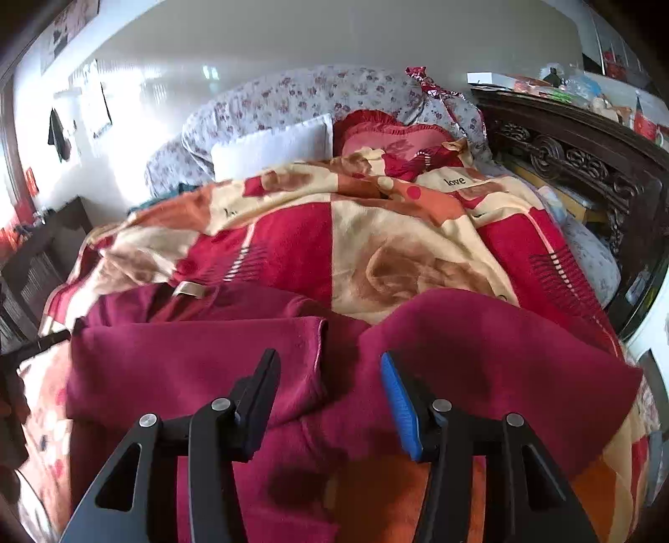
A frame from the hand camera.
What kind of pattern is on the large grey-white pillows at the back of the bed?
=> They have a small floral pattern.
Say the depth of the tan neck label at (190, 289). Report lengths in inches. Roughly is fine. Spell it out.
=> eleven inches
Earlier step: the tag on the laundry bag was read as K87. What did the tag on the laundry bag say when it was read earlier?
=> The laundry bag's tag said K87.
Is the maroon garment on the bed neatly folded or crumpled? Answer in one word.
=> Crumpled
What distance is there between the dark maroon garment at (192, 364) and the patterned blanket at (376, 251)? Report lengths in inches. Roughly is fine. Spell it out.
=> ten inches
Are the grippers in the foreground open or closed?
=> Both are open
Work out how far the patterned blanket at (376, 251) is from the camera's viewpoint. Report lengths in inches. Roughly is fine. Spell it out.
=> thirteen inches
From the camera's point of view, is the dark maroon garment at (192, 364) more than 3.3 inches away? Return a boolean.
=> true
